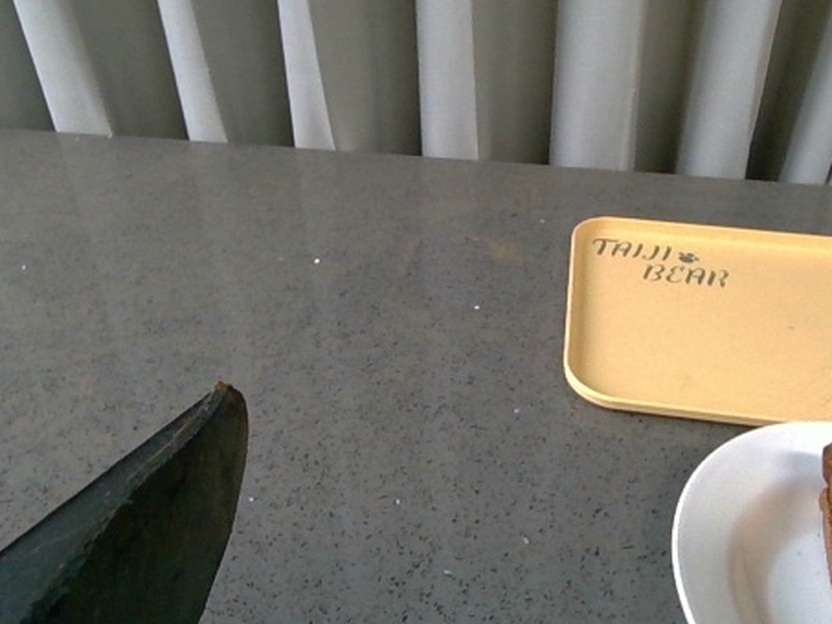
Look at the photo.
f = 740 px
Where does the plate at (750, 549) sit laterally compared with the fingertips? [cm] Don't use digits.
Answer:
thirteen centimetres right
How much should the hand move up or down, in its own frame, to line up with the plate at (750, 549)? [cm] Don't use digits.
Answer:
twenty-three centimetres down
How far from the camera would you say the plate at (750, 549) is? [cm] Don't use digits.
Answer:
thirty-five centimetres
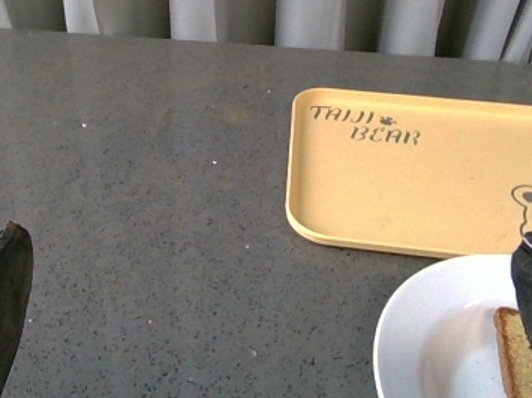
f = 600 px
Where does the plate at (442, 397) sit laterally compared with the fingertips? [cm] Don't use digits.
Answer:
twelve centimetres right
How much should the hand move up or down, in its own frame, to line up with the plate at (442, 397)? [cm] Don't use digits.
Answer:
twenty-three centimetres down
How far from the camera would you say the plate at (442, 397) is? [cm] Don't use digits.
Answer:
thirty-four centimetres
